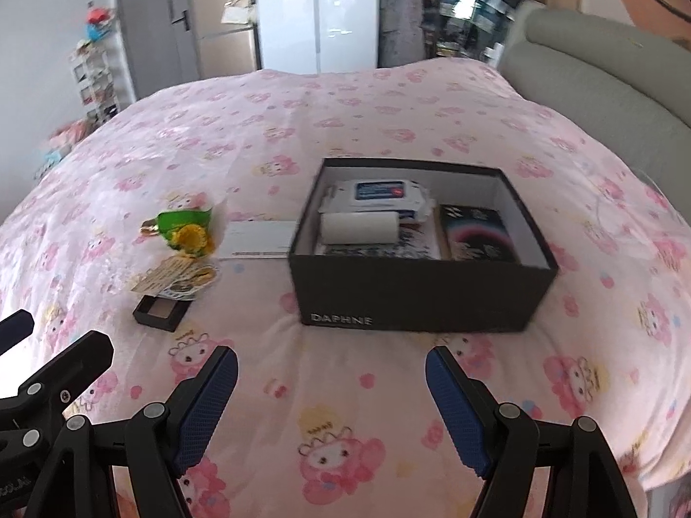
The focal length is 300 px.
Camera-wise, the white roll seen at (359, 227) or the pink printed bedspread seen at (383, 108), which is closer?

The white roll, by the look of it.

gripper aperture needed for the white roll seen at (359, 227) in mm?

It's about 43 mm across.

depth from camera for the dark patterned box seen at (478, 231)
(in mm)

About 407 mm from the camera.

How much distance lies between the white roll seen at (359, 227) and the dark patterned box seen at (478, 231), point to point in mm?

Looks like 185 mm.

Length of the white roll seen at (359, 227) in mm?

Probably 103 mm.

